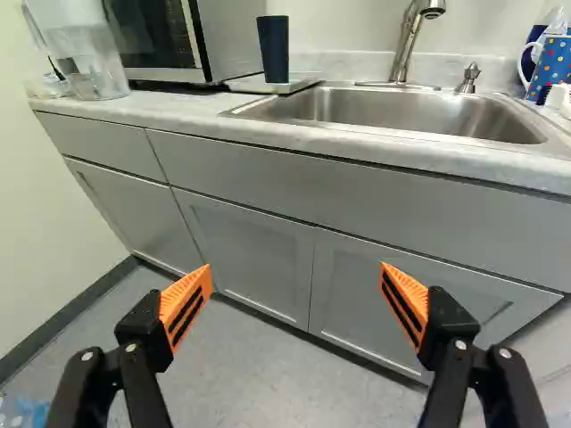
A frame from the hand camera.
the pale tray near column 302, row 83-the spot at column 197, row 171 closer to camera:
The spot at column 197, row 171.
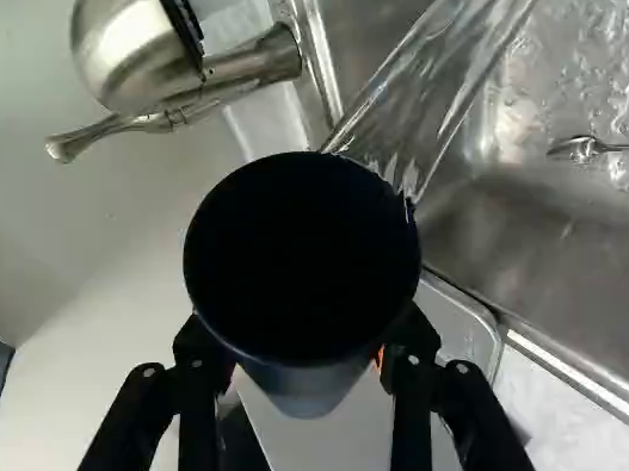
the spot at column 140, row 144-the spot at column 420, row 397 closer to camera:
The spot at column 420, row 397.
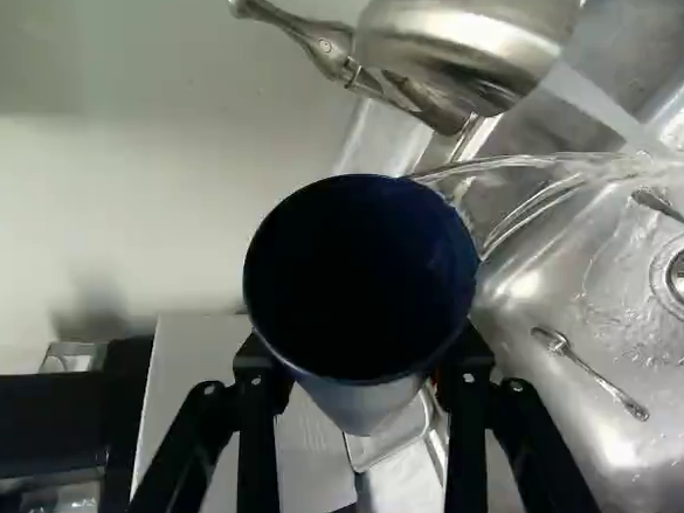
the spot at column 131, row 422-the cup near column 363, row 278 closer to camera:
The cup near column 363, row 278.
